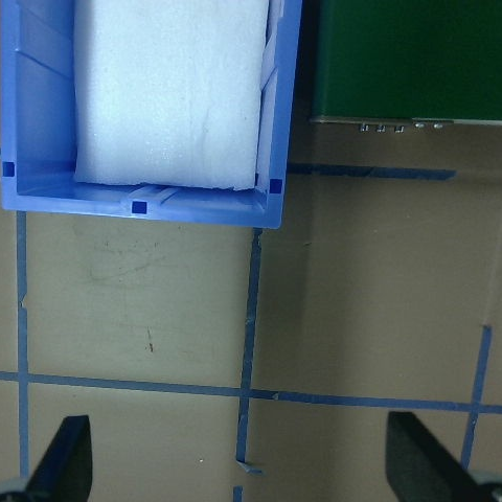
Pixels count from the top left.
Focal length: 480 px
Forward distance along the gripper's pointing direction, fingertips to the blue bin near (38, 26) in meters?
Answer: 0.220m.
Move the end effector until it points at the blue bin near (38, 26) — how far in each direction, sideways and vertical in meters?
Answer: Left 0.132m, then up 0.201m.
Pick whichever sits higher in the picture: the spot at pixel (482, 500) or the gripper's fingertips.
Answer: The gripper's fingertips.
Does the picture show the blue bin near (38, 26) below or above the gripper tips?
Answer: Above.
